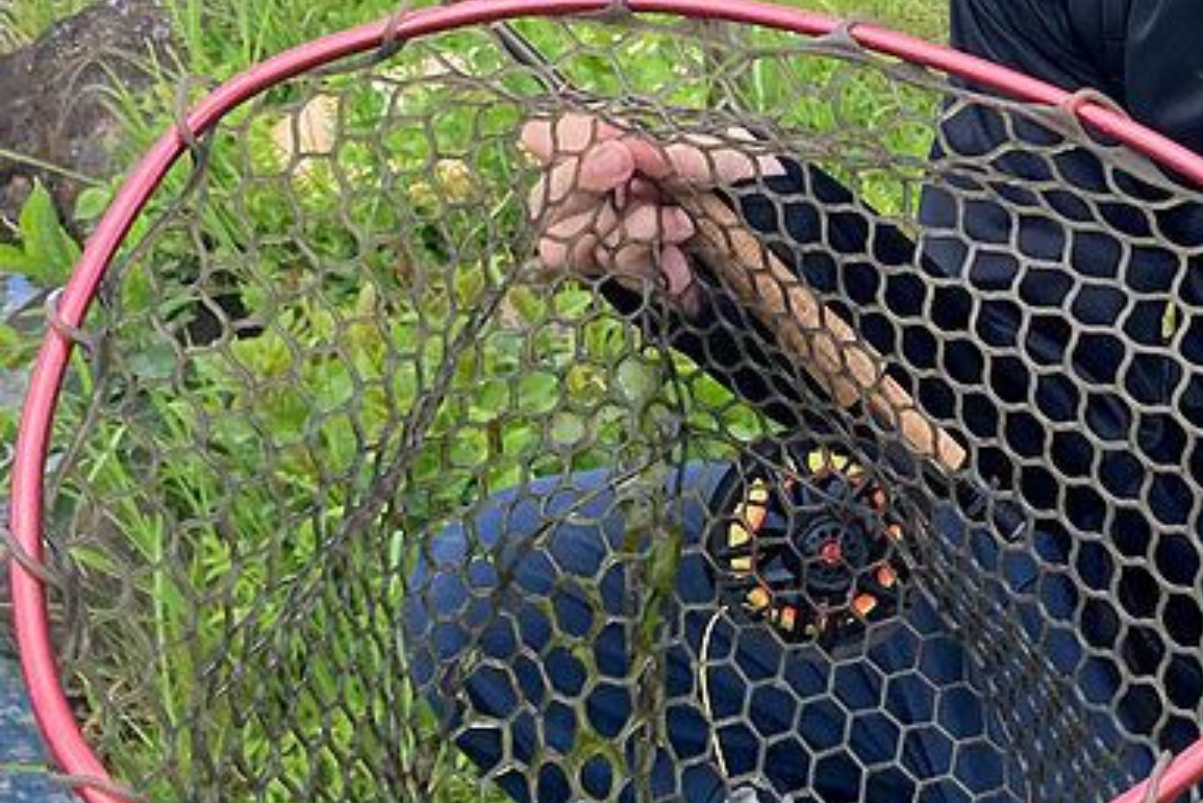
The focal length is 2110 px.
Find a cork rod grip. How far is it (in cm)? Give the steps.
Position in the image: (810, 326)
Opposite edges: (692, 201), (957, 470)
Apparent span = sqrt((957 - 692)^2 + (470 - 201)^2) = 378 px
True span ≈ 15.3 cm
Depth = focal length * true span / apparent span = 2110 * 15.3 / 378 = 85.4 cm
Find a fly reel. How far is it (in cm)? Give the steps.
Position in the image: (810, 542)
Opposite edges: (748, 451), (870, 626)
Apparent span = sqrt((870 - 748)^2 + (626 - 451)^2) = 213 px
True span ≈ 9.4 cm
Depth = focal length * true span / apparent span = 2110 * 9.4 / 213 = 93.1 cm
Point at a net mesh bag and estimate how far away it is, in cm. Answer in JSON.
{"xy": [692, 567], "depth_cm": 93.6}
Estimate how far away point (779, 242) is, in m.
0.843
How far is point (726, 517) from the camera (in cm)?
92.2
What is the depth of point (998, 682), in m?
0.894
